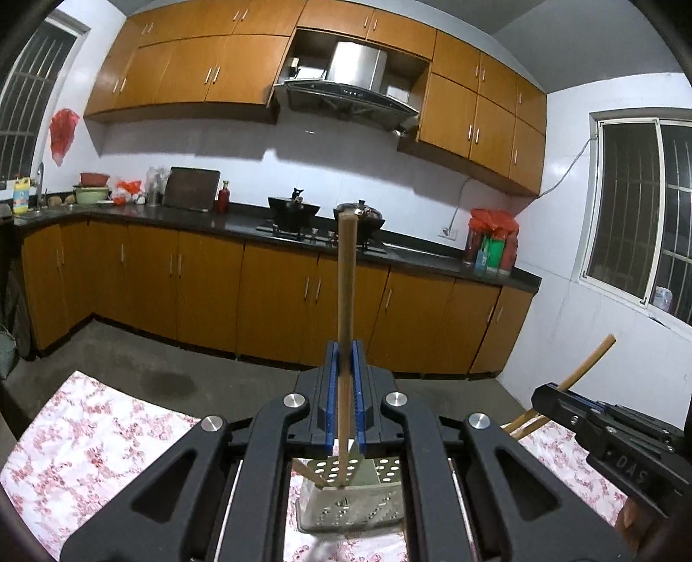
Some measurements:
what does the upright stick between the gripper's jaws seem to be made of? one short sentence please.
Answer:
it seems to be made of wood.
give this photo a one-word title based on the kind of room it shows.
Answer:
kitchen
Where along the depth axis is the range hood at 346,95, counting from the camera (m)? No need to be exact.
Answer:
1.2 m
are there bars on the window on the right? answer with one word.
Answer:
yes
